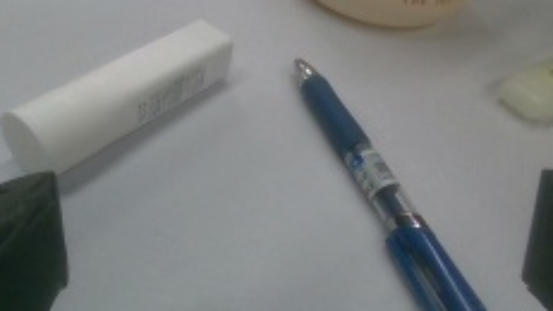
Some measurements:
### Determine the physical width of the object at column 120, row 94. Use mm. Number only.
23

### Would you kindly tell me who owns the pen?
I'm sorry, but the photo can't tell me who owns it.

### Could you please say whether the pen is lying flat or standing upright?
The pen is lying flat on the surface.

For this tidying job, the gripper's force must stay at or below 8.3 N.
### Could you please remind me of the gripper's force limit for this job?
8.3 N

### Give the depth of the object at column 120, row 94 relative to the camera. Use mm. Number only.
173

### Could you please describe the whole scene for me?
A few small items lie on a pale, plain surface, including a blue pen and a white block-like object with faint printing on its side. A cream-coloured rounded item is partly visible at the top, and a small pale object sits at the right. Dark gripper fingers show at the left and right edges.

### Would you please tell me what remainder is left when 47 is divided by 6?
The remainder is 5.

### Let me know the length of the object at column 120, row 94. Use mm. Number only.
90

